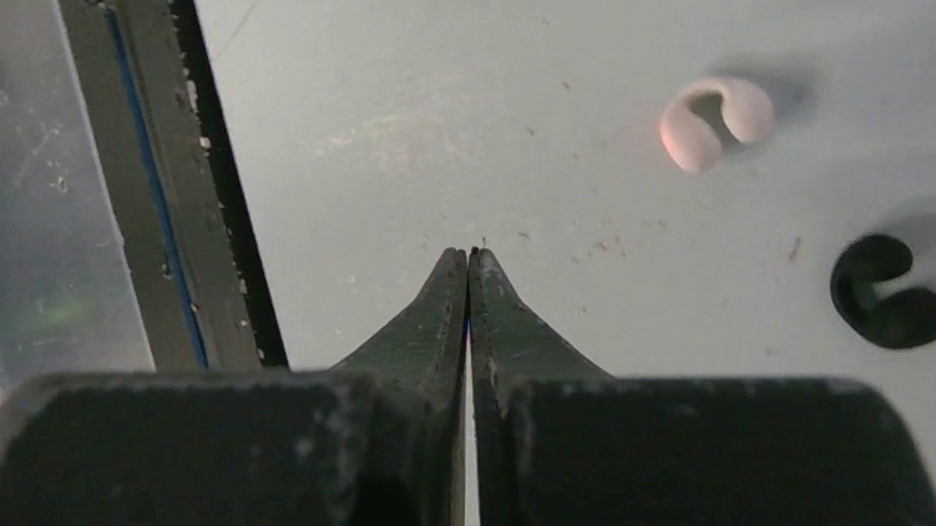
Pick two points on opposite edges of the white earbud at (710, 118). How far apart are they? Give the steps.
Actual span ~ 2.8 cm
Edge pixels: (665, 144), (762, 91)
Apparent span = sqrt((762 - 665)**2 + (144 - 91)**2) = 111 px
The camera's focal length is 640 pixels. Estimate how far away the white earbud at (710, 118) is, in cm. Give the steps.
Distance = focal length * actual span / apparent span = 640 * 2.8 / 111 = 16.1 cm
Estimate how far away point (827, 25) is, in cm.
15.1
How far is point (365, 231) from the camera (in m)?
0.266
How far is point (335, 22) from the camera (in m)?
0.251
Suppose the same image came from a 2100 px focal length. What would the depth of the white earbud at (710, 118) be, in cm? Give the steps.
Distance = focal length * actual span / apparent span = 2100 * 2.8 / 111 = 53.0 cm
